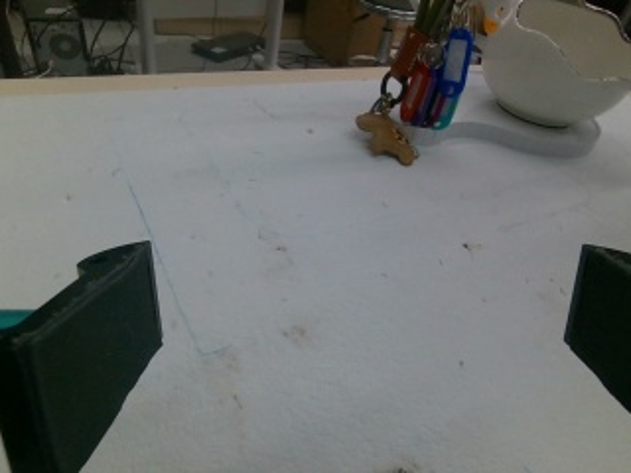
**What's the depth of the small brown charm at (389,138) in this frame in meters? A rough figure will do. Use a full sentence.**
The camera is 0.33 m from the small brown charm at (389,138).

**How far is it from the small brown charm at (389,138) over to pixel (576,38) in meters? A rough figure will do. Tell me briefly.**
Roughly 0.25 m in a straight line.

**How far away does pixel (576,38) sit from the point where this was shot in meters? A rough figure will do. Tell me briefly.**
0.42 m or so.

**Pixel (525,144) closer than 0.2 m to the lens?**
no

**What's the camera's distance to pixel (525,251) in meters? A rough figure will do. Tell me briefly.**
The depth is 0.27 m.

**Could you estimate how far pixel (166,117) is from the camera in meters? A rough figure will do. Tell me briefly.**
Roughly 0.32 m.

**Tell me the distance between the camera and pixel (470,341). Answer in meters. A rough figure will do. Tell me briefly.**
Maybe 0.20 m.

